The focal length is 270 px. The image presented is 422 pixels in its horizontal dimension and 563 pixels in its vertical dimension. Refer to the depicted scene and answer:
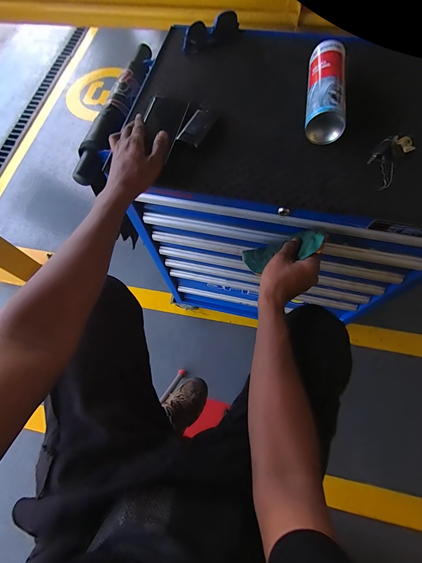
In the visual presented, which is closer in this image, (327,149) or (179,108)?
(327,149)

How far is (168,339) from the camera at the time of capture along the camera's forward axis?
1364 millimetres

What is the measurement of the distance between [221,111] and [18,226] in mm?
1755

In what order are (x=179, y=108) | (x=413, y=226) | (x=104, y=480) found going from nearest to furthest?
(x=104, y=480) < (x=413, y=226) < (x=179, y=108)

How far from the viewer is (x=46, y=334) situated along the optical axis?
0.30 metres

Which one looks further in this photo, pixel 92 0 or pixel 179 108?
pixel 92 0

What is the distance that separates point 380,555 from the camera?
1.26 meters

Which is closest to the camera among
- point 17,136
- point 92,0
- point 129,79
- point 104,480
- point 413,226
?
point 104,480

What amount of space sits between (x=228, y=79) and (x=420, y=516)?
71.43 inches

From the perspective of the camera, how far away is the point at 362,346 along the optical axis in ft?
4.39

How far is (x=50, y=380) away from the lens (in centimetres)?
29.2

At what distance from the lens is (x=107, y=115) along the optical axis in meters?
0.62

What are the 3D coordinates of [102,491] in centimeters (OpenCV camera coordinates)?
(-14.8, 28.5, 37.0)

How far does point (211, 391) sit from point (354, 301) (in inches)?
30.39

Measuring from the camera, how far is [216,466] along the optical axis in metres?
0.39

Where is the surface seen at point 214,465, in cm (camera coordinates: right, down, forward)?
(0.6, 26.6, 39.3)

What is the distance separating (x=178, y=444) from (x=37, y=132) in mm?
2598

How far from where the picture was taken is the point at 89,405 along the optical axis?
0.40 metres

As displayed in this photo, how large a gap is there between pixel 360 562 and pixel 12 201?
2796mm

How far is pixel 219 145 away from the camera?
50.3 cm

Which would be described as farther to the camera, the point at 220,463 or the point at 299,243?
the point at 299,243

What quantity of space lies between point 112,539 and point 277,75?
2.712 feet

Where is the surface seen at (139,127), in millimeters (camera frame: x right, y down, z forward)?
(-129, -280, 493)
